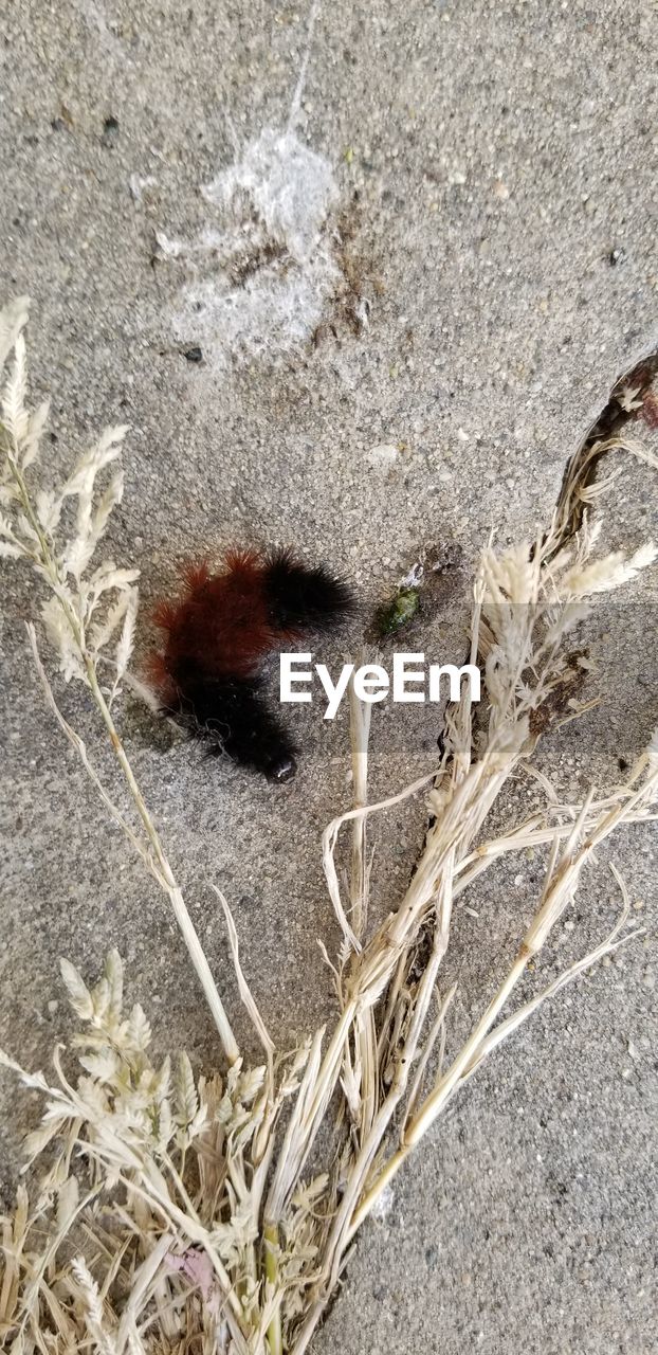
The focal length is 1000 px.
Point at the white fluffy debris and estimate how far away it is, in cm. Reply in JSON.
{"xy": [260, 252], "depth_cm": 15.9}
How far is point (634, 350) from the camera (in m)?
0.162
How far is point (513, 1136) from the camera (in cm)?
15.7
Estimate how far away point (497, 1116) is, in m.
0.157
